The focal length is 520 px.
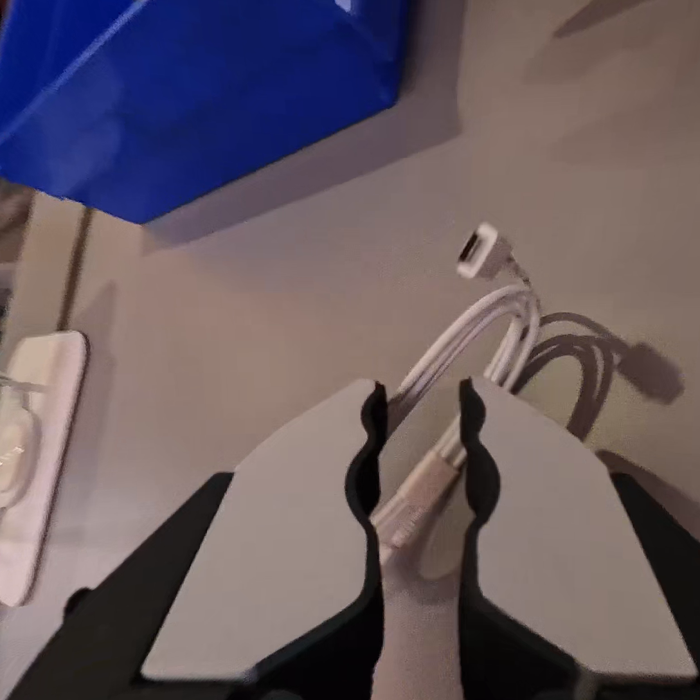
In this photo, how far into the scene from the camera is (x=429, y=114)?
10.26 inches

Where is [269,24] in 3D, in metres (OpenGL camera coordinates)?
(-0.029, 0.130, -0.242)

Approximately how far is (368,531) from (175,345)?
0.306 metres

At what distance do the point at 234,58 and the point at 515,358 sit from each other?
0.618 feet

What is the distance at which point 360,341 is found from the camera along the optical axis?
0.249 metres

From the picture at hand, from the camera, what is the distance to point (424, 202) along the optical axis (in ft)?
0.809

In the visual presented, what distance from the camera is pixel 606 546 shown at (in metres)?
0.070

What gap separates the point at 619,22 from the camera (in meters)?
0.202

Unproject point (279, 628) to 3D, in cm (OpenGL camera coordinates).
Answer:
(-0.9, -3.7, -6.5)

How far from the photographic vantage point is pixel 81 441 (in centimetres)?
42.6

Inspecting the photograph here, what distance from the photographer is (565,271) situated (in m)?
0.185

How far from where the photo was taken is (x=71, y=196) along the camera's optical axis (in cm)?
41.8

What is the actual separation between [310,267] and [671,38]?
0.600ft

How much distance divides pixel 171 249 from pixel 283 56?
0.190 metres

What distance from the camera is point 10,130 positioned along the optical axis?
0.343 metres

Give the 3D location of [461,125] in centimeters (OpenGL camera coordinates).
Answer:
(5.3, 9.7, -24.4)
